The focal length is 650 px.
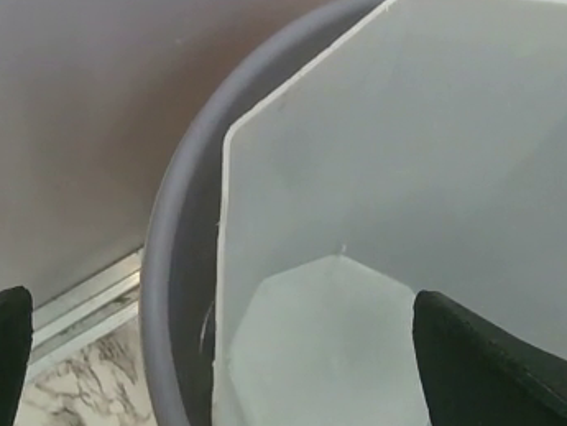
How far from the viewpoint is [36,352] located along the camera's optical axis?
44.8cm

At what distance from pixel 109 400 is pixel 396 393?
0.209 m

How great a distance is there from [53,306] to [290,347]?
17.7 centimetres

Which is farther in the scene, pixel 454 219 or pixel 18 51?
pixel 454 219

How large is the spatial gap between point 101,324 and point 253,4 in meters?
0.280

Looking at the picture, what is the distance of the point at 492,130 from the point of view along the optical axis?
30.3 centimetres

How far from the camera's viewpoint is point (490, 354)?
10.4 centimetres

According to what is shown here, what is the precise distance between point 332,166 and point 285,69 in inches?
3.96

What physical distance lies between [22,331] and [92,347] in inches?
13.01

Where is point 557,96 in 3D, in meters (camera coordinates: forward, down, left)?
(0.274, -0.048, -0.114)

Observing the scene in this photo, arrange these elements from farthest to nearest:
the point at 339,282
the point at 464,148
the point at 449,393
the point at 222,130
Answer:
1. the point at 339,282
2. the point at 464,148
3. the point at 222,130
4. the point at 449,393

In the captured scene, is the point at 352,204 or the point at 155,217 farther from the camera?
the point at 352,204

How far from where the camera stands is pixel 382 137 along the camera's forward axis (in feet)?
1.014

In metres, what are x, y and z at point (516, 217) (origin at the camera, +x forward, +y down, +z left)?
(0.350, 0.003, -0.124)

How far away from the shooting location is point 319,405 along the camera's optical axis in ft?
1.530

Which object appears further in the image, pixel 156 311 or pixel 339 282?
pixel 339 282

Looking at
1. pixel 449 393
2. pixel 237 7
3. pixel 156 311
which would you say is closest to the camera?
pixel 449 393

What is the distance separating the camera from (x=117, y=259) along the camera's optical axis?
468mm

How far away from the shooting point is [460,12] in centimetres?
23.3

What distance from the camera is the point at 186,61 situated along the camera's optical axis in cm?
28.0

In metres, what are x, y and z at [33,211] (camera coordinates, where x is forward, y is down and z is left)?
(0.313, -0.001, 0.124)

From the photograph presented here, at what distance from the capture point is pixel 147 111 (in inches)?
11.73

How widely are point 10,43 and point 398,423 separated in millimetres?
383
